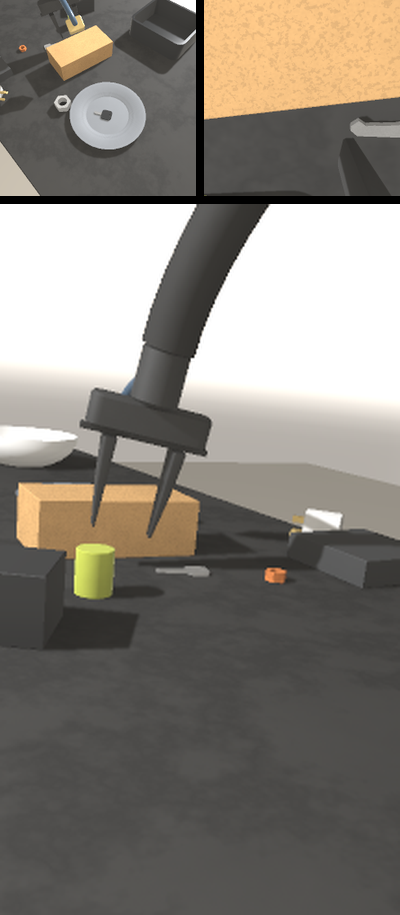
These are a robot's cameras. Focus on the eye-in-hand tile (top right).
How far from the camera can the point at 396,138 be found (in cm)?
17.4

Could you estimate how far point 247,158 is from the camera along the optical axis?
0.181 meters

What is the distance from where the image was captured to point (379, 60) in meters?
0.083

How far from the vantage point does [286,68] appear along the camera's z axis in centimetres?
8.4

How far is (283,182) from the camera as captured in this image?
0.190m

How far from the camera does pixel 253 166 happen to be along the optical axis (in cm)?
18.4
